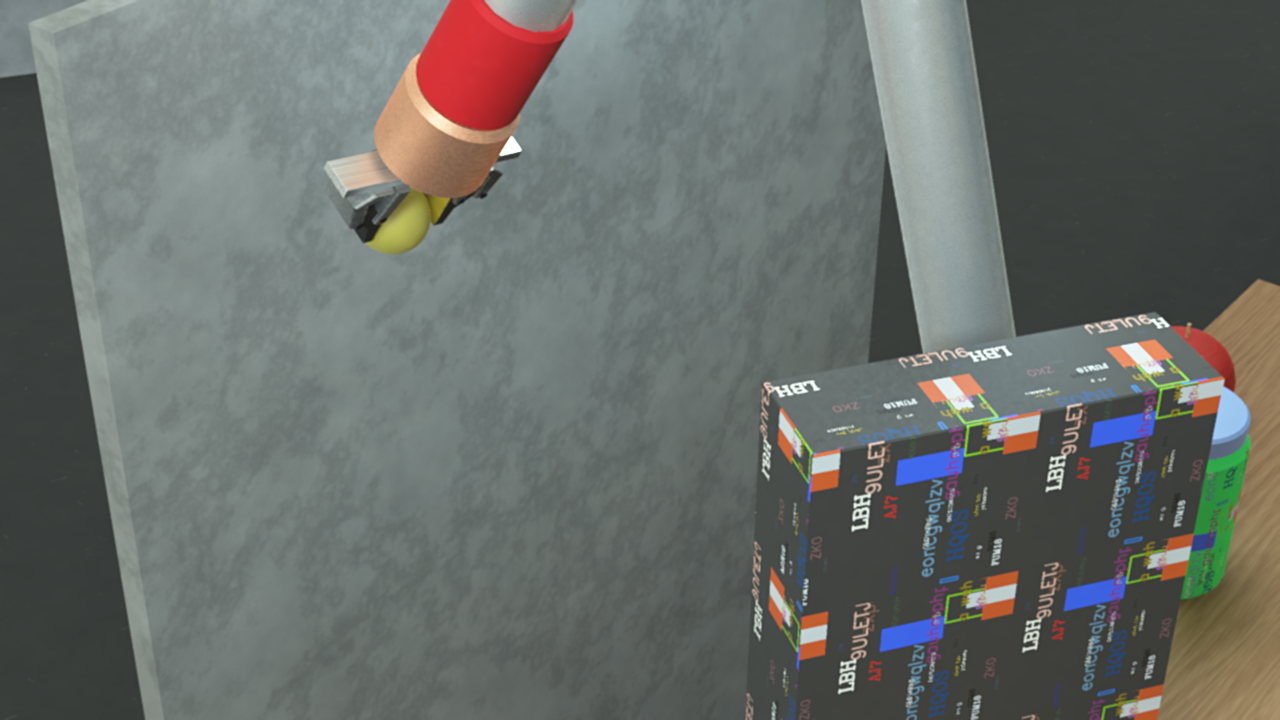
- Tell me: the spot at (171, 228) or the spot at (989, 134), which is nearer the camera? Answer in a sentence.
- Between the spot at (171, 228) and the spot at (989, 134), the one that comes first in depth is the spot at (171, 228).
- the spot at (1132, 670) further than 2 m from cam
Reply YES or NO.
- NO
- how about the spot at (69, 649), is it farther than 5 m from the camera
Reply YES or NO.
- NO
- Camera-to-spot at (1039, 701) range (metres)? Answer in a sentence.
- Seen from the camera, the spot at (1039, 701) lies at a depth of 0.97 m.
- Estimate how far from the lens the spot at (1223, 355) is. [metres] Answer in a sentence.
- The spot at (1223, 355) appears at a camera distance of 1.37 m.
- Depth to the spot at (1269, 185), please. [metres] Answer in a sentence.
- In this image, the depth of the spot at (1269, 185) is roughly 3.42 m.
